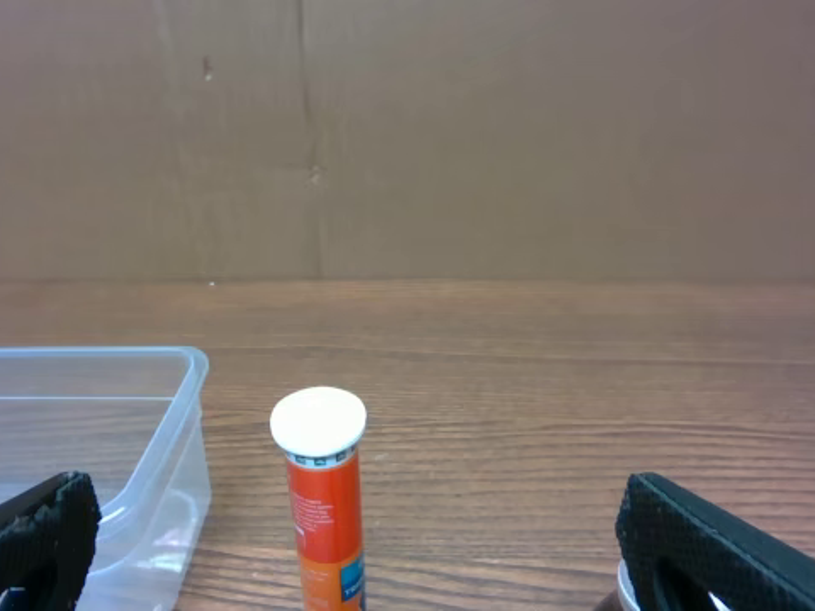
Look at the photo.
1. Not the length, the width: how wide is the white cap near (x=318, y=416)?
3.4 centimetres
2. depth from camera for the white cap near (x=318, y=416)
19.8 centimetres
